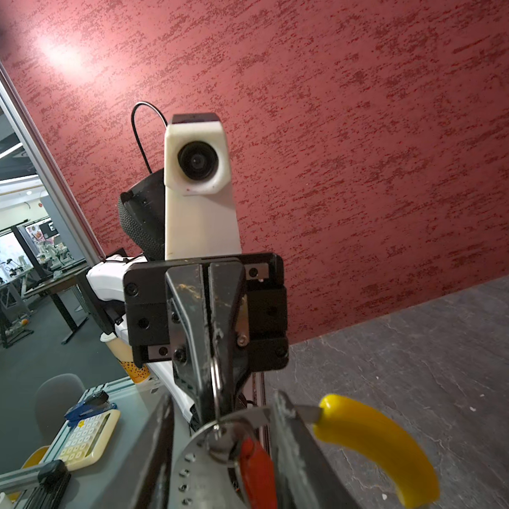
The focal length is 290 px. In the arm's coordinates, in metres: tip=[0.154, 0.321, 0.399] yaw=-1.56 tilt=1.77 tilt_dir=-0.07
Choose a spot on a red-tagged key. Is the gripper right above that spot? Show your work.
Red-tagged key: at (252, 467)
Spot straight below the gripper: (219, 419)
Gap right in the picture ≈ 0.004 m
Gap up in the picture ≈ -0.005 m
Picture right, in the arm's axes = (cos(yaw), sin(yaw)) = (cos(-1.56), sin(-1.56)) = (0.011, -1.000)
Picture up, in the arm's axes = (-sin(yaw), cos(yaw)) = (1.000, 0.011)
Move = gap right × picture right + gap up × picture up = 0.004 × (0.011, -1.000) + (-0.005) × (1.000, 0.011) = (-0.005, -0.004) m
New position = tip + move = (0.154, 0.321) + (-0.005, -0.004) = (0.149, 0.317) m
Distance to move = √((-0.005)² + (-0.004)²) = 0.006 m
Lined up (within 0.02 m)? 0.006 < 0.02, so yes
